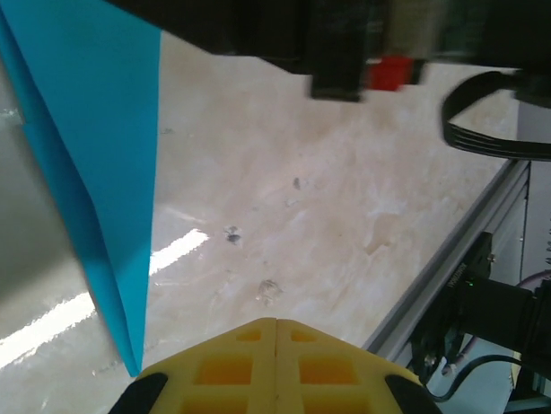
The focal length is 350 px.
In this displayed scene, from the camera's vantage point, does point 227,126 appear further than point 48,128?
Yes

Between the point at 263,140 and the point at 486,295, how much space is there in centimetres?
30.7

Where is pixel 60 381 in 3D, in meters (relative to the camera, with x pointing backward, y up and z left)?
(-0.114, -0.057, 0.071)

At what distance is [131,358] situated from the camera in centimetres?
12.9

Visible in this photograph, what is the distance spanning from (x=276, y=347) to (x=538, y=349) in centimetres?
32.5

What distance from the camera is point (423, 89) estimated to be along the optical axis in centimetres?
25.9

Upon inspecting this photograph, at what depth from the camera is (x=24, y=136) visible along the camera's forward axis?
97 mm

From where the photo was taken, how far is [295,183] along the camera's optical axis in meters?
0.179

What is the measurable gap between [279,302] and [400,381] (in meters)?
0.127

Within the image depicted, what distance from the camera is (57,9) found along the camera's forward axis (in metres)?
0.097

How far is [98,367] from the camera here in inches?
4.82

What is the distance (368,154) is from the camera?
0.726 feet

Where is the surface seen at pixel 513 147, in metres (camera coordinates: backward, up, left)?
(-0.123, 0.021, -0.083)

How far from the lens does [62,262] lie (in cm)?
10.9

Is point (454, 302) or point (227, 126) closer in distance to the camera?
point (227, 126)

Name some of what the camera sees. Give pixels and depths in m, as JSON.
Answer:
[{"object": "aluminium rail", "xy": [459, 259], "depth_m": 0.386}, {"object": "paper", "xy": [100, 169], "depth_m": 0.111}]

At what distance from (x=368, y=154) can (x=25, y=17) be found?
0.180m

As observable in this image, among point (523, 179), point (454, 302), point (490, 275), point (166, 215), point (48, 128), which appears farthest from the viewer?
point (523, 179)
